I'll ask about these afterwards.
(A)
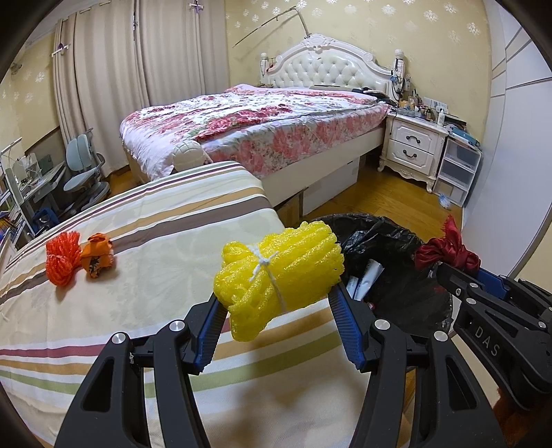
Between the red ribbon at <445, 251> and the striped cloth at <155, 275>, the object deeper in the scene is the striped cloth.
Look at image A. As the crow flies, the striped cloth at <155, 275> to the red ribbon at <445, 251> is 10.3 in.
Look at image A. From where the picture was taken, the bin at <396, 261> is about 12.8 in away.
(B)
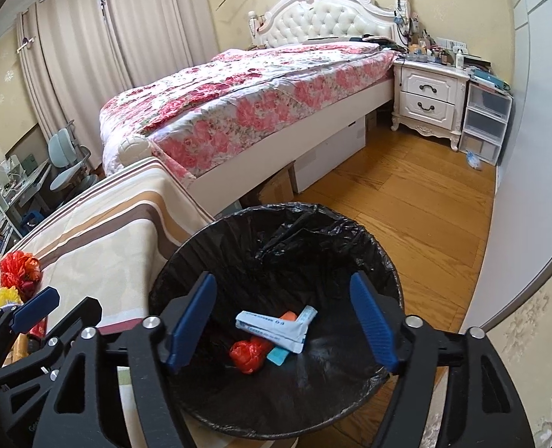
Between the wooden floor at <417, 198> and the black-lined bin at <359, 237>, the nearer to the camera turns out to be the black-lined bin.
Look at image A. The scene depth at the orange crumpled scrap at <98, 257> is 6.8 in.
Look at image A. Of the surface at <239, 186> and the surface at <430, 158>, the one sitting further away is the surface at <430, 158>.
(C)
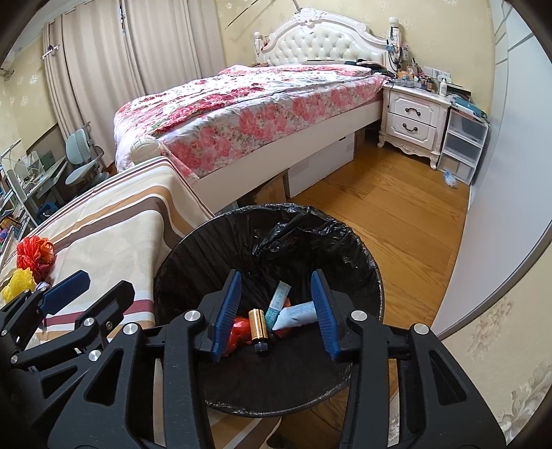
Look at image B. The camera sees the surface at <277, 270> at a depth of 12.1 in.
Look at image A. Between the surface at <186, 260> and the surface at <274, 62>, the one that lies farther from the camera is the surface at <274, 62>.
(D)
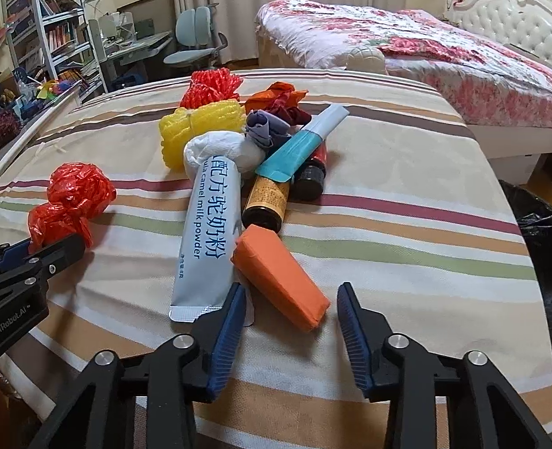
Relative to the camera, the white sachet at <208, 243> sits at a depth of 5.4 in.
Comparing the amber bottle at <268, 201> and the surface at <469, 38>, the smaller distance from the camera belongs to the amber bottle at <268, 201>.
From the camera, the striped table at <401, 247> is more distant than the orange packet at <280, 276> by 1.3 in.
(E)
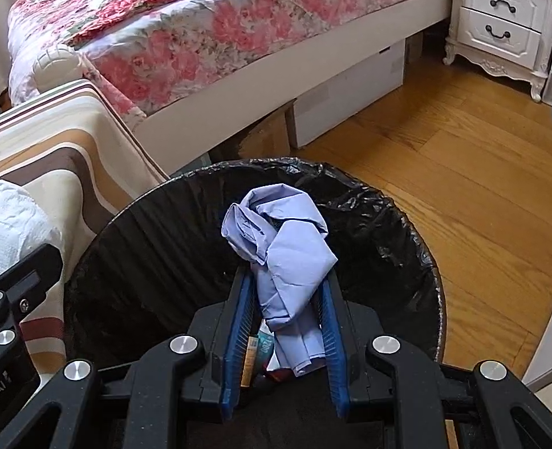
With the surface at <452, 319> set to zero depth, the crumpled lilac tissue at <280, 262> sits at -24.4 in.
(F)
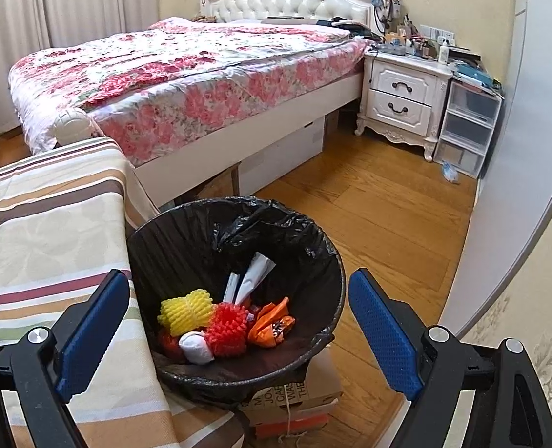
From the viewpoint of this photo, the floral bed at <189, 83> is 30.3 in away.
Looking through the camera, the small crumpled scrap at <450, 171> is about 59.1 in away.
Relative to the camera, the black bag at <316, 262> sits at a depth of 14.5 in.
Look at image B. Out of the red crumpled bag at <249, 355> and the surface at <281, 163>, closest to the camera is the red crumpled bag at <249, 355>.
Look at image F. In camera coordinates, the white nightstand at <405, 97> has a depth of 59.2 in.
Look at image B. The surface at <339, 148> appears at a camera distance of 48.5 in.
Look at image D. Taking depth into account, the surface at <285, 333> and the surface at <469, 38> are 79.8 in apart.
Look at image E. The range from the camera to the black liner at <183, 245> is 12.2 in.
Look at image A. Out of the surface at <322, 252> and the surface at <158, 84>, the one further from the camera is the surface at <158, 84>.
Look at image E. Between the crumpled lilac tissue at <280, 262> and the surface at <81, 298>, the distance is 8.1 in.
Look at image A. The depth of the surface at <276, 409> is 3.9 in.
